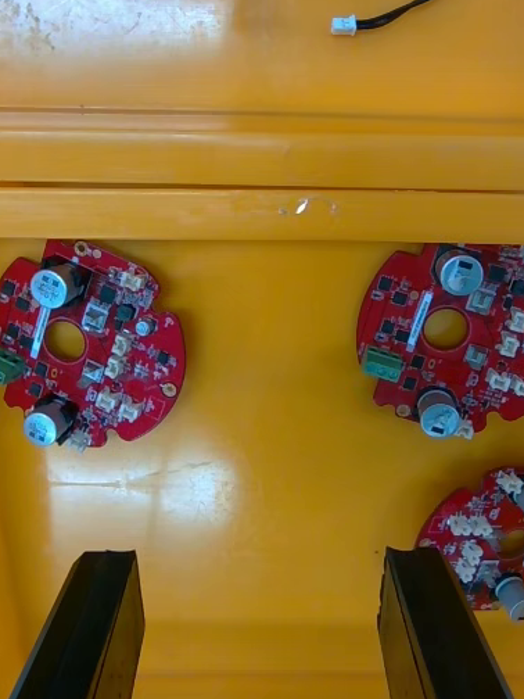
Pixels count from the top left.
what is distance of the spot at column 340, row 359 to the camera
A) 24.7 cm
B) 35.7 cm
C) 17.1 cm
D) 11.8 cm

A

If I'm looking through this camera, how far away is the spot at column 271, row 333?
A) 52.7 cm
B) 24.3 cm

B

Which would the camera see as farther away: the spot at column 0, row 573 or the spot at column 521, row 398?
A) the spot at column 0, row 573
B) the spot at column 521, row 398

A

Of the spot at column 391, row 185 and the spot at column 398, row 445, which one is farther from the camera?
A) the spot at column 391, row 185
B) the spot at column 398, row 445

B

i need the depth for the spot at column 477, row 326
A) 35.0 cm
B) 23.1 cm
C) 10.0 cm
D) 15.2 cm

B

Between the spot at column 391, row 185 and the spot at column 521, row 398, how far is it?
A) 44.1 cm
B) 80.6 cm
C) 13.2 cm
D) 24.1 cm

C

